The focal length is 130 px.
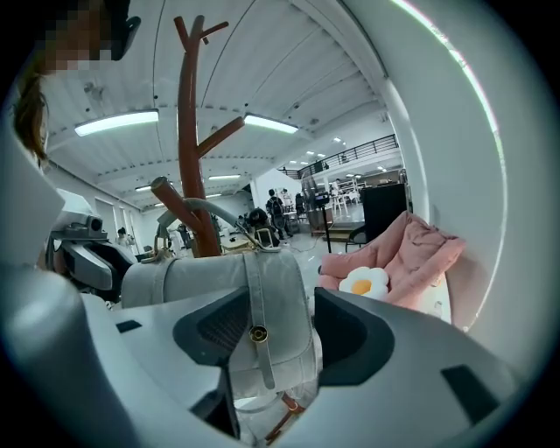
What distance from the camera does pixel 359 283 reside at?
72.0 centimetres

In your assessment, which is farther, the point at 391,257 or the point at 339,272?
the point at 339,272

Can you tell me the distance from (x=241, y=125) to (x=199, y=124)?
282.8 cm

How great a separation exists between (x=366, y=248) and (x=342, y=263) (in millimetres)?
206

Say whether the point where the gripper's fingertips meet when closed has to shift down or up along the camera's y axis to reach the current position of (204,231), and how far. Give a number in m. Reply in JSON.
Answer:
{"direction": "up", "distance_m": 0.041}

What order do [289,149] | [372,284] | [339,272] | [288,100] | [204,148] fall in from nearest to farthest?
[204,148] < [372,284] < [339,272] < [288,100] < [289,149]

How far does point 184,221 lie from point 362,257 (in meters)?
0.999

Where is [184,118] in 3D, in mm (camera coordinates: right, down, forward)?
(-153, -167, 150)

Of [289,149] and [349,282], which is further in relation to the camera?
[289,149]

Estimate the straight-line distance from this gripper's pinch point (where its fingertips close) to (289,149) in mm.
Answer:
4232

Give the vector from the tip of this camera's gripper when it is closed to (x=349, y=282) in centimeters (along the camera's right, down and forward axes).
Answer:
(46.5, 33.8, 66.7)

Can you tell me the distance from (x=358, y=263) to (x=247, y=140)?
3.411 metres

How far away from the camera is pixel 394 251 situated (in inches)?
26.04

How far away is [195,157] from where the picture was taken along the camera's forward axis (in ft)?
0.537

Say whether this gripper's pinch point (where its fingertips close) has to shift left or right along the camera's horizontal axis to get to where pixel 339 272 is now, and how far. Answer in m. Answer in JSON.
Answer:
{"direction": "right", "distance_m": 0.445}

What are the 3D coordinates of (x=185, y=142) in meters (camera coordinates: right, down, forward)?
(-0.142, -0.122, 0.156)

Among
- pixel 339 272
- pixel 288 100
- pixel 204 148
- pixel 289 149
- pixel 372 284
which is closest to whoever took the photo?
pixel 204 148

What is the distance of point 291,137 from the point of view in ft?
10.452

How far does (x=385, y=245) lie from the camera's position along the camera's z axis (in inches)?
28.28

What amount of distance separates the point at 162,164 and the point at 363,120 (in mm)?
5063

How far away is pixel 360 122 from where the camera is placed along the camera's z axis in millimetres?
2251

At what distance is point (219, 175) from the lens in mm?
4290

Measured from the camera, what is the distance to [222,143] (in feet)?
9.172

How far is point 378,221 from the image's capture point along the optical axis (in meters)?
1.076

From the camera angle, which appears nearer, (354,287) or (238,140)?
(354,287)

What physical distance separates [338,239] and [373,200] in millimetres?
1902

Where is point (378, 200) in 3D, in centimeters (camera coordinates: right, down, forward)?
(88.9, -20.1, 103.0)
